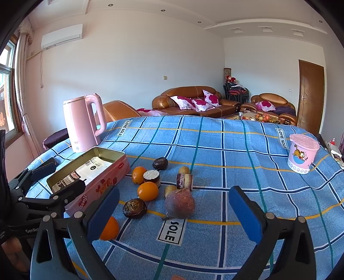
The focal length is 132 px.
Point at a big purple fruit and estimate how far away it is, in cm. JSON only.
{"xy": [180, 203], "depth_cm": 17.5}
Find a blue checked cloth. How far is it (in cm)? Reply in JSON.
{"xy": [236, 155], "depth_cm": 34.1}
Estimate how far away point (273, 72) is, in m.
2.518
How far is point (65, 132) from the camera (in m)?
1.444
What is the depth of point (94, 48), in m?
1.526
